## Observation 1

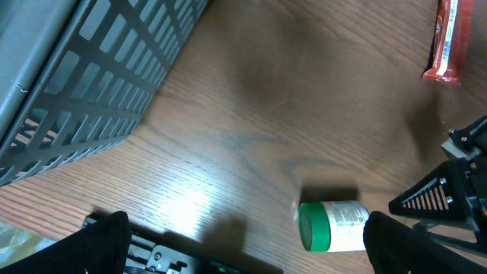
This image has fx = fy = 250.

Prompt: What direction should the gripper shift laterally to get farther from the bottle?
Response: Left.

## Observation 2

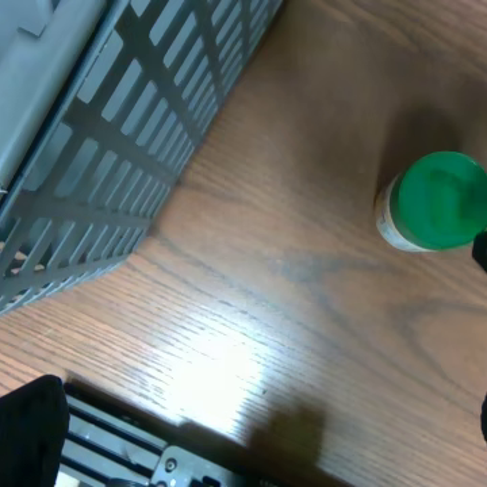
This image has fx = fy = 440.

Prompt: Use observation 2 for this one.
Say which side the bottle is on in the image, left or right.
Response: Right.

